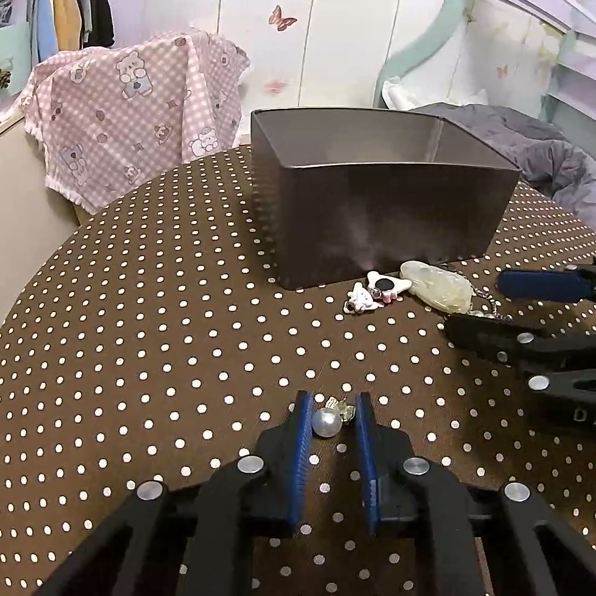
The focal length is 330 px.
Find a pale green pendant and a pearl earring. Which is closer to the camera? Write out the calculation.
Pale green pendant: at (439, 288), depth ~ 16.8 cm
Pearl earring: at (326, 423), depth ~ 11.7 cm
Comparison: 11.7 < 16.8
Closer: pearl earring
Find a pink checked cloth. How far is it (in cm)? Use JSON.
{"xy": [133, 113], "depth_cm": 58.4}
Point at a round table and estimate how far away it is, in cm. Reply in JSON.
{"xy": [117, 365], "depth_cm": 12.6}
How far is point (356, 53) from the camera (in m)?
1.15
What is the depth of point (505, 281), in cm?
17.3
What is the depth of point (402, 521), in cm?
5.9
